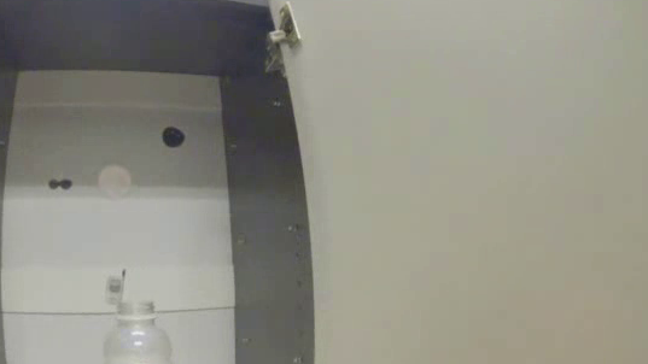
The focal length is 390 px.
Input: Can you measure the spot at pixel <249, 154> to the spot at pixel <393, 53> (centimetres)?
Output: 31 cm
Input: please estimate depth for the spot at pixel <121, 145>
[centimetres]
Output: 55 cm
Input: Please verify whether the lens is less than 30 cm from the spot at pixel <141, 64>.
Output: nope
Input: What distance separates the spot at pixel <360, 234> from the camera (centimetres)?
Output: 31 cm
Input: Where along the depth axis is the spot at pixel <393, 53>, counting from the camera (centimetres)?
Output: 28 cm
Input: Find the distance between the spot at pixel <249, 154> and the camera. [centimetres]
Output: 53 cm
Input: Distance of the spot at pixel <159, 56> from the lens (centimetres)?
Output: 56 cm
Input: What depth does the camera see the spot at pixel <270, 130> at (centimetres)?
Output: 47 cm
